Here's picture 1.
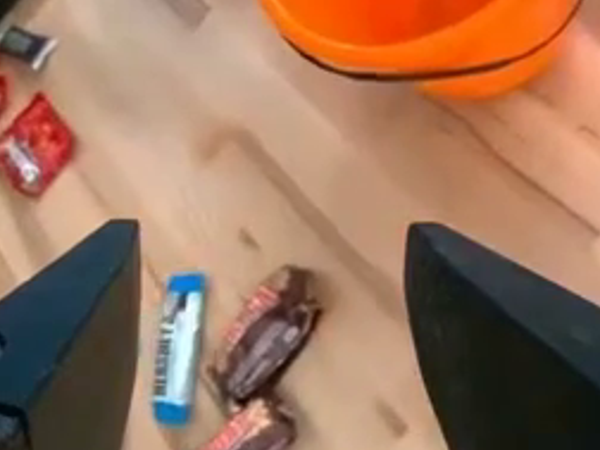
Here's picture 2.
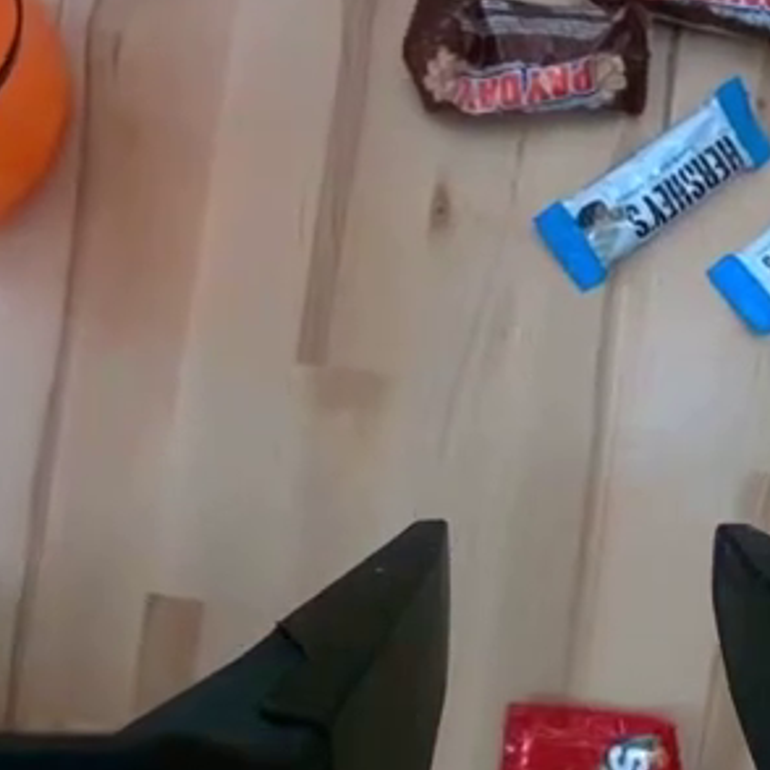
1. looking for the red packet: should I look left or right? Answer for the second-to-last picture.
Left
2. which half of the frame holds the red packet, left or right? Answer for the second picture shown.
Right
